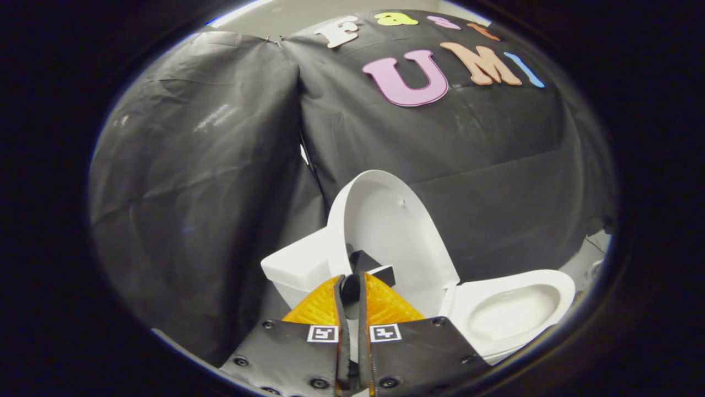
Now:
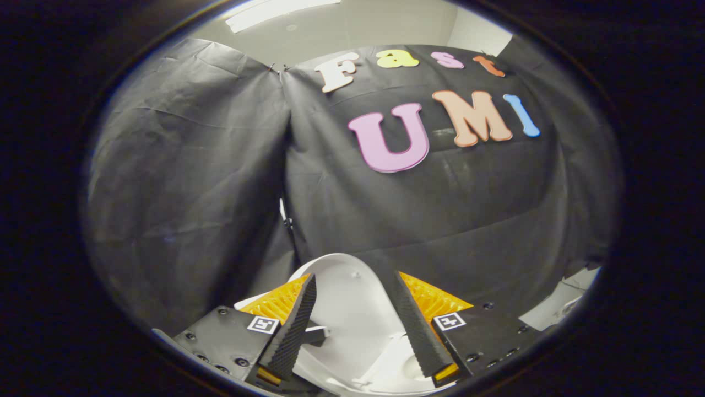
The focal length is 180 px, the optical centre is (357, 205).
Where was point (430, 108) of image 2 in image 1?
[441, 54]
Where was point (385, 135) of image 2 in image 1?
[402, 74]
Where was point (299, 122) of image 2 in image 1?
[309, 74]
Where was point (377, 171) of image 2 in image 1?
[399, 105]
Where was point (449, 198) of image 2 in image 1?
[476, 131]
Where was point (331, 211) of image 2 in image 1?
[358, 149]
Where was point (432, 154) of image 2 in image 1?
[452, 90]
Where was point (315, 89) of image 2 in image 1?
[319, 47]
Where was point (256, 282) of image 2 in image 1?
[285, 233]
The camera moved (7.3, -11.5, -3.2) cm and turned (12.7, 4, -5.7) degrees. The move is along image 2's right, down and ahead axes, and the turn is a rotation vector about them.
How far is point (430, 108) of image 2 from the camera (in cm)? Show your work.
In image 1: (441, 54)
Lens distortion: too large to triangulate
Estimated depth: about 58.6 cm
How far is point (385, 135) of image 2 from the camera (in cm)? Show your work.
In image 1: (402, 74)
Lens distortion: too large to triangulate
Estimated depth: about 65.0 cm
